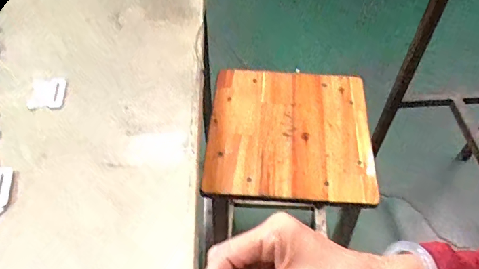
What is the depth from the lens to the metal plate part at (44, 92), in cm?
57.2
